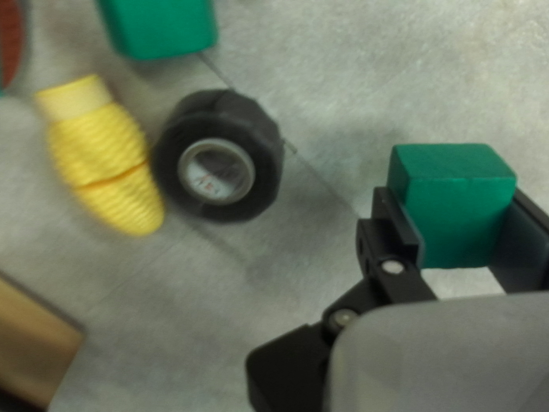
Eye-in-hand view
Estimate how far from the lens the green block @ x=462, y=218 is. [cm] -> 14.1 cm.
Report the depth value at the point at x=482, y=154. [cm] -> 14.7 cm.
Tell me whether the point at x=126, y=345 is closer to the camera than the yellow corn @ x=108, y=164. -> No.
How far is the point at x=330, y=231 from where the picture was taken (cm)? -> 22.8 cm.
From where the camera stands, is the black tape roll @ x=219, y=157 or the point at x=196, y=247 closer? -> The black tape roll @ x=219, y=157.
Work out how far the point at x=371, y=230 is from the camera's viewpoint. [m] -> 0.137 m.
